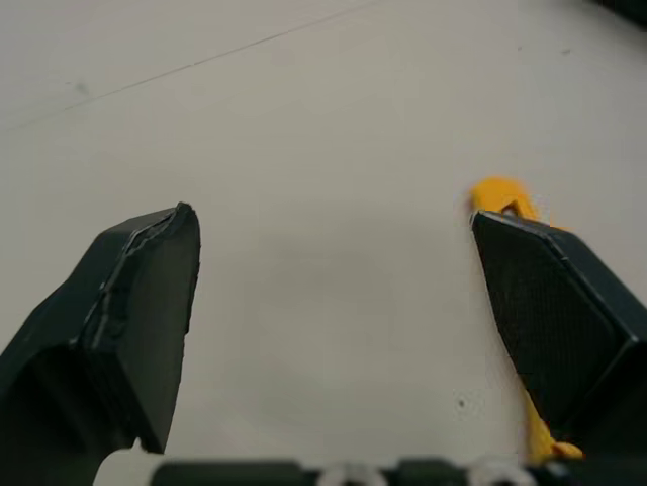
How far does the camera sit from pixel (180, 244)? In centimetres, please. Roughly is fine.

8 cm

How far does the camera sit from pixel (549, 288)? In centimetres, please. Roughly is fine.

7 cm

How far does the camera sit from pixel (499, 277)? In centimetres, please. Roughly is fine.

9 cm

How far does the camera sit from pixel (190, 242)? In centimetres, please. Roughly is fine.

9 cm

